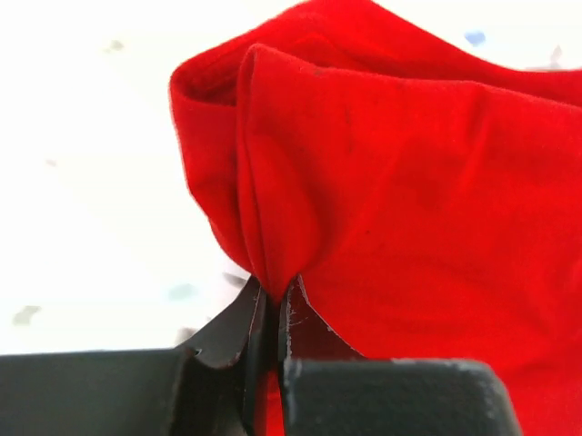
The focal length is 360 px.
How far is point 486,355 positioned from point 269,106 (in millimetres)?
164

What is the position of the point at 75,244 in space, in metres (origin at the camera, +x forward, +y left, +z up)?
(0.159, 0.100, -0.011)

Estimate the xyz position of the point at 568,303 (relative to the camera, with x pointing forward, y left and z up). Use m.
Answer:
(0.177, -0.137, -0.042)

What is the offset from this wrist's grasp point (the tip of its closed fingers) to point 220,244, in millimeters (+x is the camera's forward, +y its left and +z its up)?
(5, 25, 14)

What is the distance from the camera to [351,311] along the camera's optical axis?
0.544 feet

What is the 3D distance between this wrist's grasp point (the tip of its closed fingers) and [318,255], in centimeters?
2.1

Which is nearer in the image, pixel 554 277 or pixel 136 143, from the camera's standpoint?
pixel 136 143

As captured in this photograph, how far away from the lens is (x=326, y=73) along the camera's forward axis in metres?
0.133

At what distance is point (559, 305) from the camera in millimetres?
177

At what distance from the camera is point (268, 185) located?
5.15 inches

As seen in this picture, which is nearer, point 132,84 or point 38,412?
point 38,412

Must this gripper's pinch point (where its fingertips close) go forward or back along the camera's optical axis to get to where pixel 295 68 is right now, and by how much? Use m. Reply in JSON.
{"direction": "back", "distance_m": 0.019}

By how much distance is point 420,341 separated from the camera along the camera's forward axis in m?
0.175

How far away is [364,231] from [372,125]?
0.045 m

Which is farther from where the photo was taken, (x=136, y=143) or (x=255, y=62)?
(x=136, y=143)

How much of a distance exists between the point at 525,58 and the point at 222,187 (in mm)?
138

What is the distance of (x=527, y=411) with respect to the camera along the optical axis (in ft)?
0.625

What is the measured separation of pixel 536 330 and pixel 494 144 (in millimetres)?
101

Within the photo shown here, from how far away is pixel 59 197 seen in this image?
5.97 inches

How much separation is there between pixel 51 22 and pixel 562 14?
0.660 feet

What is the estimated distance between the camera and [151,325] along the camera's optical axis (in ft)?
0.579

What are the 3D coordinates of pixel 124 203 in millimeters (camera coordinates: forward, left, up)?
(155, 76, 8)

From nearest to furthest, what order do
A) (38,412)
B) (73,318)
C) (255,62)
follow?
(38,412)
(255,62)
(73,318)

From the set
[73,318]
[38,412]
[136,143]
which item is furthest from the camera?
[73,318]

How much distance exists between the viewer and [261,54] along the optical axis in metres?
0.126

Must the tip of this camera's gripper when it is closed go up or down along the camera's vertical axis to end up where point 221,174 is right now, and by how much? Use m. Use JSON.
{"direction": "up", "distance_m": 0.042}

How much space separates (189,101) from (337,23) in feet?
0.213
